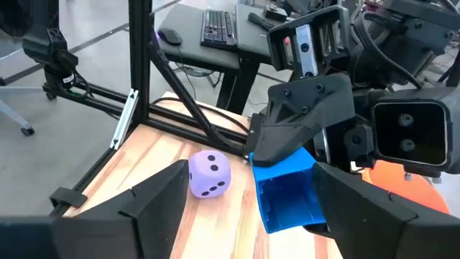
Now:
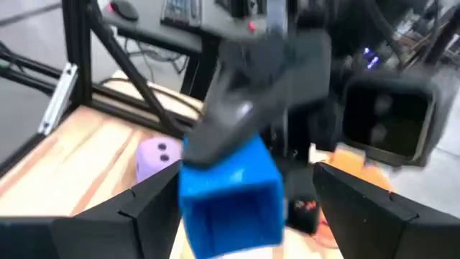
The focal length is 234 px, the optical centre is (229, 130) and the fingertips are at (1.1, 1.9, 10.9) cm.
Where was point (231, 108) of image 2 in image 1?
[281, 129]
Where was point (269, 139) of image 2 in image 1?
[313, 152]
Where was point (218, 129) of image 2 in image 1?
[275, 142]
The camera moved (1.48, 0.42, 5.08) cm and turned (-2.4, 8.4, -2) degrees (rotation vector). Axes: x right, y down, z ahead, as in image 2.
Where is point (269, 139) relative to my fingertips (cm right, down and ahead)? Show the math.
In image 1: (313, 152)
Lens distortion: small
Corrected for the turn = (313, 152) rotated by (2.4, -8.4, 2) degrees = (275, 144)
Shift in x = 275 - 269 = 6 px, too small to triangulate
Estimated depth ≈ 15.7 cm
Right of the camera = (x - centre x) * depth / focal length = (269 - 229) * 15.7 / 234 = 2.7 cm
Down from the camera = (y - centre y) * depth / focal length = (139 - 130) * 15.7 / 234 = 0.6 cm
Offset = (right, down, depth) - fingertips = (2.7, 0.6, 15.7) - (1.1, 1.9, 10.9) = (1.6, -1.3, 4.8) cm
Between the fingers? no
